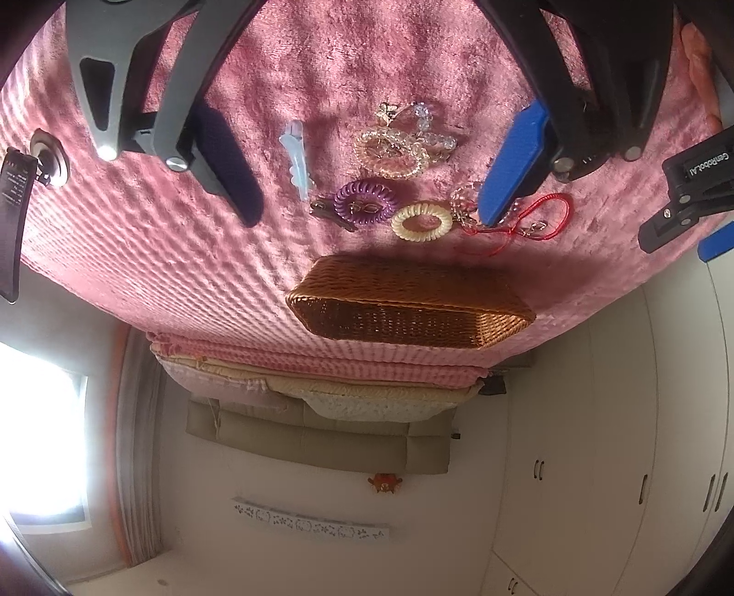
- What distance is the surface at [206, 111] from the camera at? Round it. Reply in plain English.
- The surface at [206, 111] is at a depth of 6 cm.
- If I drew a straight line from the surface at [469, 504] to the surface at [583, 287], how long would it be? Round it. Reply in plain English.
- The straight-line distance between the surface at [469, 504] and the surface at [583, 287] is 201 cm.
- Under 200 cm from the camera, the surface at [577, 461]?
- Yes.
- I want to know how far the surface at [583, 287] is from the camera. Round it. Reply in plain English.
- Measured from the camera, the surface at [583, 287] is 33 cm away.
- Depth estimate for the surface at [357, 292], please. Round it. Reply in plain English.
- The camera's distance to the surface at [357, 292] comes out to 29 cm.
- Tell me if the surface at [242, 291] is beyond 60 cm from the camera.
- No.
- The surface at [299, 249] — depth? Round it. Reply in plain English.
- In this image, the depth of the surface at [299, 249] is roughly 32 cm.
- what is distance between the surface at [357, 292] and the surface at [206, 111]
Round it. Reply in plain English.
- The distance from the surface at [357, 292] to the surface at [206, 111] is 24 cm.
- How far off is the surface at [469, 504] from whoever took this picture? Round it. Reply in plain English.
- The z-distance from the camera to the surface at [469, 504] is 156 cm.
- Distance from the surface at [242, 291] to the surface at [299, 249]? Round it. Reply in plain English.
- The straight-line distance between the surface at [299, 249] and the surface at [242, 291] is 20 cm.
